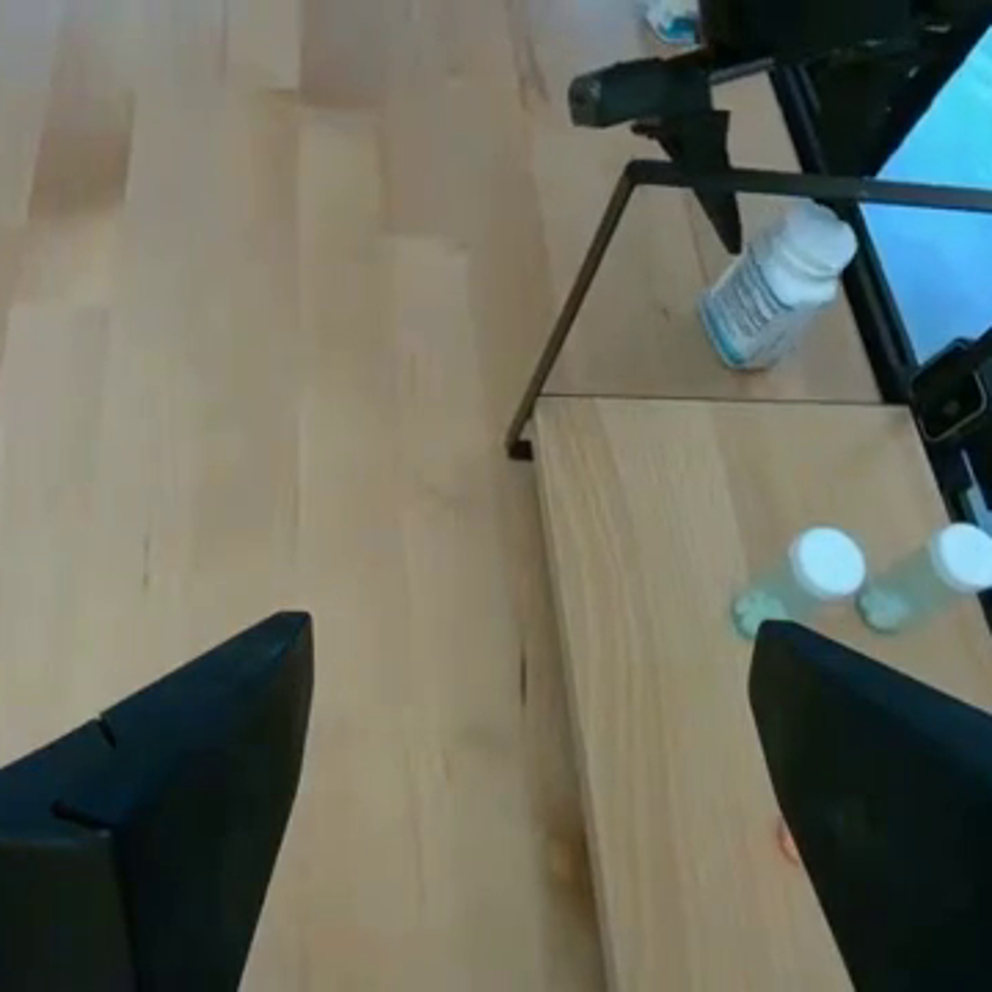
<question>Which object, the large white bottle seen at (772, 287) or the white-capped bottle seen at (817, 580), has more distance to the camera?</question>
<answer>the large white bottle</answer>
